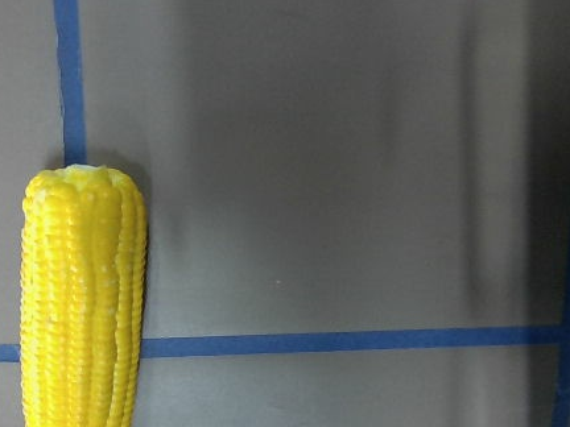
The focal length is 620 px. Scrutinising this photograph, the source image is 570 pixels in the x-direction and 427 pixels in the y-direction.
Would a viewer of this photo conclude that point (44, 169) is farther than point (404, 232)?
No

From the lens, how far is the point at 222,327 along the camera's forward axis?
12.16 inches

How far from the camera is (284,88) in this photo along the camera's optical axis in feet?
0.94

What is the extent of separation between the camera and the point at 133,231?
0.27 meters

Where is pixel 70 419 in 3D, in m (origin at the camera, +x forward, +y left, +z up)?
(0.272, 0.097, -0.093)

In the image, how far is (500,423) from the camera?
0.34 metres

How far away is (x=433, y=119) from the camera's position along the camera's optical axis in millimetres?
297

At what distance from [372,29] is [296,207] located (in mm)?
89

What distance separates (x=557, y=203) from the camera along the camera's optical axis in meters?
0.32

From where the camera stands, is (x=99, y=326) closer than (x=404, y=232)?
Yes

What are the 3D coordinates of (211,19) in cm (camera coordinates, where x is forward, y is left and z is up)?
(27.7, 3.2, 8.6)

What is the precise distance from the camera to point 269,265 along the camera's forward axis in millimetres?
304

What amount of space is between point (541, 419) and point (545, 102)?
0.17 m

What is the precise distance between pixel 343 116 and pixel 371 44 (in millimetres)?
34

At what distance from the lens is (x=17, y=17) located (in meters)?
0.27

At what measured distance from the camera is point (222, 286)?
30.4 centimetres

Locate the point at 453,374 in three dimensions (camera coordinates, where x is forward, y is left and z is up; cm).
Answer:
(32.8, -9.0, -8.6)

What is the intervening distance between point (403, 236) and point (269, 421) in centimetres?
12.0

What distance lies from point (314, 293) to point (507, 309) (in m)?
0.10

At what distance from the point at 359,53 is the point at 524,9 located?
79 millimetres
